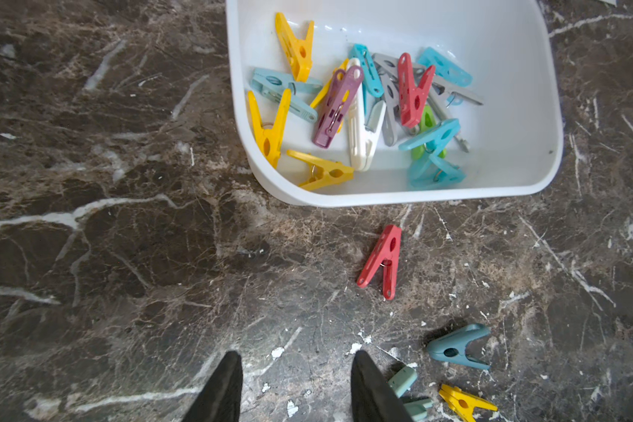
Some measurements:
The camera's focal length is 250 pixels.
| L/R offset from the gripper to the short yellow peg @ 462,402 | 142 mm to the right |
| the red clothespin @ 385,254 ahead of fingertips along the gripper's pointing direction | 106 mm |
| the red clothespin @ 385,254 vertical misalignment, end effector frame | 23 mm down |
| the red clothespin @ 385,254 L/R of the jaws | right |
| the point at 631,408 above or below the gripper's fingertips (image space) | below |
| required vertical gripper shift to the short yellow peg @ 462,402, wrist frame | 135 mm down |
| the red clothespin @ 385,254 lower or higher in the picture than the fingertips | higher |
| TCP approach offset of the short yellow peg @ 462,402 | 64 mm |
